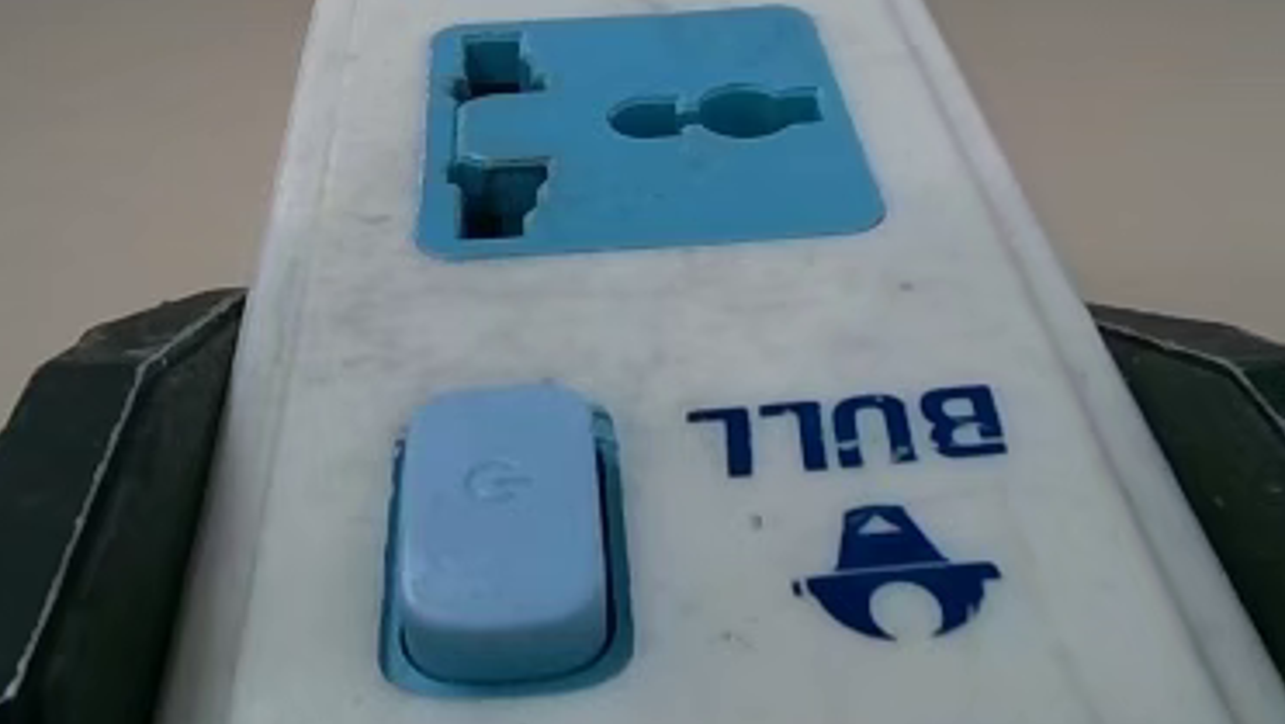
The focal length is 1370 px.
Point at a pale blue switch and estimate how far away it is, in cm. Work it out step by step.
Pixel: (500, 531)
Opposite edges: (389, 538), (614, 538)
Size in the image = 614 - 389 = 225 px
Physical size ~ 1.1 cm
Distance = focal length * physical size / size in the image = 1370 * 1.1 / 225 = 6.7 cm
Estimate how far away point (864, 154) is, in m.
0.10
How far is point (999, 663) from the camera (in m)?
0.06
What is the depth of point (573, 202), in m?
0.09
